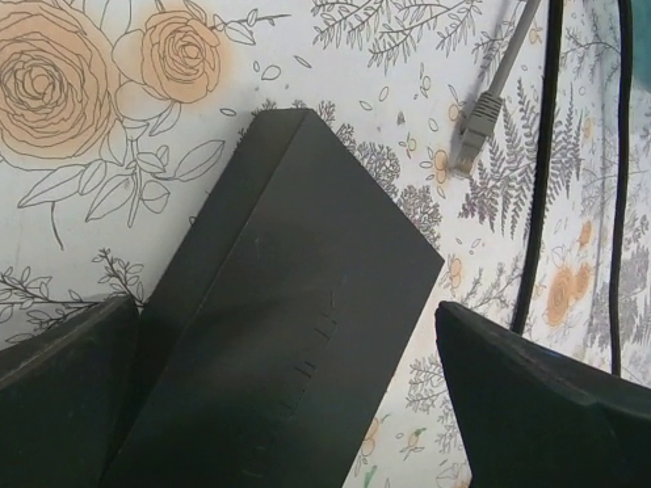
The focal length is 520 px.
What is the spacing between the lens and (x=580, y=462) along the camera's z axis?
0.078m

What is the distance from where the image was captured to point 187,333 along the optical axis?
0.442 ft

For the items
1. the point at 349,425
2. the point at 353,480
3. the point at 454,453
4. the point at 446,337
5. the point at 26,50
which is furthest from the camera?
the point at 454,453

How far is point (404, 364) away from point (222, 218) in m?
0.143

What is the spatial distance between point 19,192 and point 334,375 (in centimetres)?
11.5

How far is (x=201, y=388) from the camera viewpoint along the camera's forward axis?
14.1 centimetres

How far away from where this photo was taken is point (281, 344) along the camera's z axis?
160mm

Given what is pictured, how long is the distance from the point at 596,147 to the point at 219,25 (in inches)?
12.97

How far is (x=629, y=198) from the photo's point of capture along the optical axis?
0.466m

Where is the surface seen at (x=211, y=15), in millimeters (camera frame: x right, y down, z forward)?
(-34, -69, 154)

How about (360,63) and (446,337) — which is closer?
(446,337)

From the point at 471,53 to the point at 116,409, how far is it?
224 millimetres

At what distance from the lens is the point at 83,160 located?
13.3cm

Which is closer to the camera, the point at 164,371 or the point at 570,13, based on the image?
the point at 164,371

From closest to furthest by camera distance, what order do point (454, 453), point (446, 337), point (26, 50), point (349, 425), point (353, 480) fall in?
1. point (26, 50)
2. point (446, 337)
3. point (349, 425)
4. point (353, 480)
5. point (454, 453)

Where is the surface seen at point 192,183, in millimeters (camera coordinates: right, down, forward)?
(-41, -19, 158)

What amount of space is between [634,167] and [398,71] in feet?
1.111

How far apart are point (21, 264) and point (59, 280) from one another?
11 millimetres

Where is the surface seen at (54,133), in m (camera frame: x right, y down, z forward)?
(-0.070, -0.028, 0.127)

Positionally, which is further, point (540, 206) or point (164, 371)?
point (540, 206)

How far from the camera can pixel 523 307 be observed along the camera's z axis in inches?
13.27

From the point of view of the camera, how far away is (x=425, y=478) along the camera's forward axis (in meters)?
0.291

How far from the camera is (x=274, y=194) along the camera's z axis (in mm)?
149
